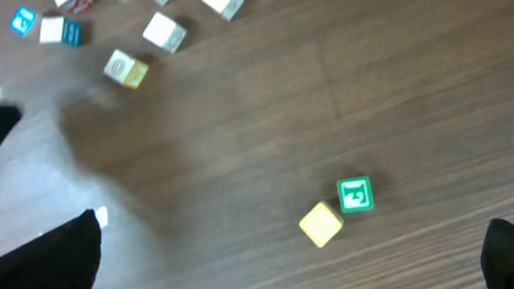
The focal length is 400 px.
The yellow cube at pixel (321, 223) less wide than 0.082 m? Reply YES or NO.
YES
Tell me if the green-edged cube at pixel (356, 196) would slide into a 0.05 m opening without touching the sides. Reply YES or NO.
YES
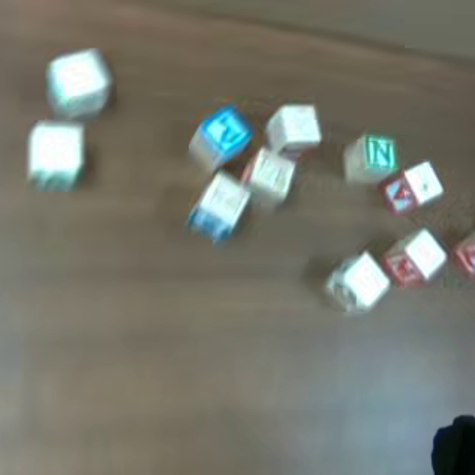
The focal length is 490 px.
The pale whitish cube at pixel (78, 72) less wide than 0.03 m? Reply YES or NO.
NO
